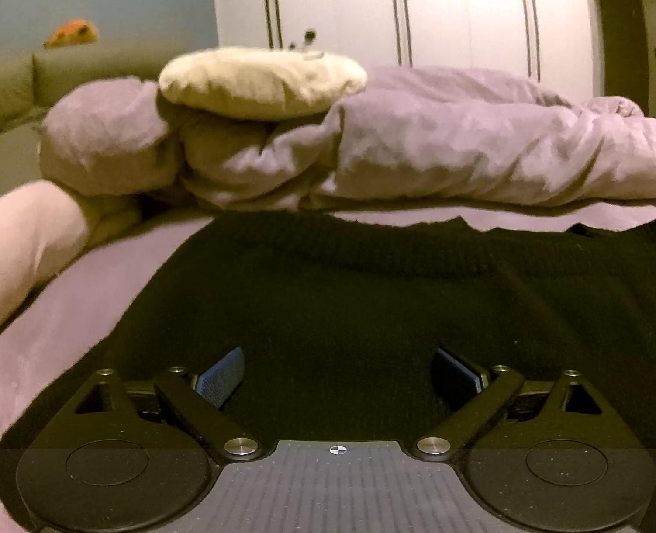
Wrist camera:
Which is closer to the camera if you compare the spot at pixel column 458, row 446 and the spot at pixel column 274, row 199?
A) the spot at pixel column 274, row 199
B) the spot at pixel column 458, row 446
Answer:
B) the spot at pixel column 458, row 446
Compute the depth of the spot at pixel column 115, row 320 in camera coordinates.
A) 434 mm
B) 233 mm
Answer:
B) 233 mm
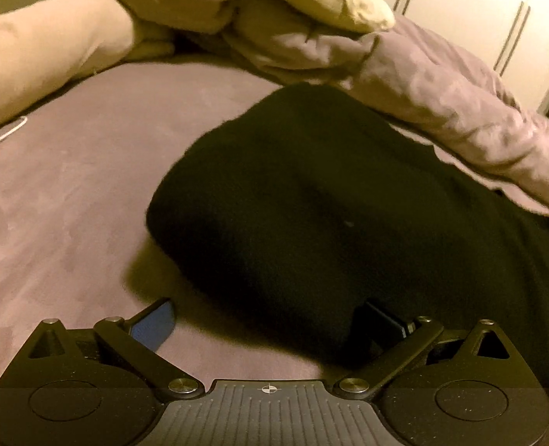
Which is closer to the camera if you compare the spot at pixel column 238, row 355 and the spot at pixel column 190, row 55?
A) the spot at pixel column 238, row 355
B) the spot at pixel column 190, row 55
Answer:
A) the spot at pixel column 238, row 355
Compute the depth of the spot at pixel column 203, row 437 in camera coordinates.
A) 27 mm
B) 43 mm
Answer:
B) 43 mm
